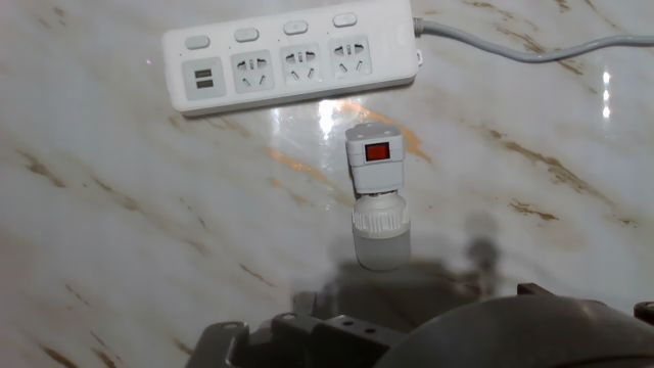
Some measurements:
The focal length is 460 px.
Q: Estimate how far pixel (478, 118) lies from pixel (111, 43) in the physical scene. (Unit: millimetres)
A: 342 millimetres
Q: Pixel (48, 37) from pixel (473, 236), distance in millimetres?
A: 431 millimetres
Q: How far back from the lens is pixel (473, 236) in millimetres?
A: 426 millimetres
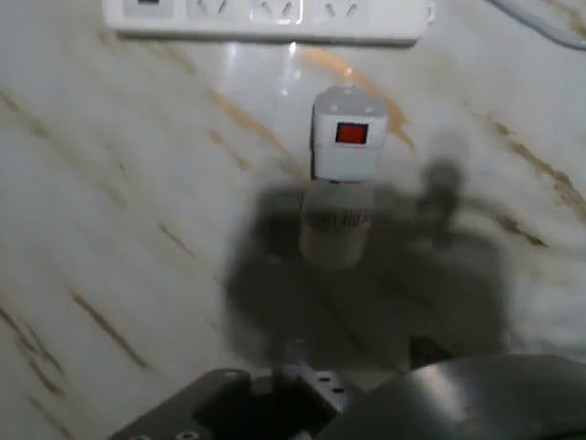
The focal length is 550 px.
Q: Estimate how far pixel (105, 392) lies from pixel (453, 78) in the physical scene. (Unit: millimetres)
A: 367 millimetres
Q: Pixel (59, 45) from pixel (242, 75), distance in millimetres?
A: 134 millimetres
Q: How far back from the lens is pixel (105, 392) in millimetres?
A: 452 millimetres
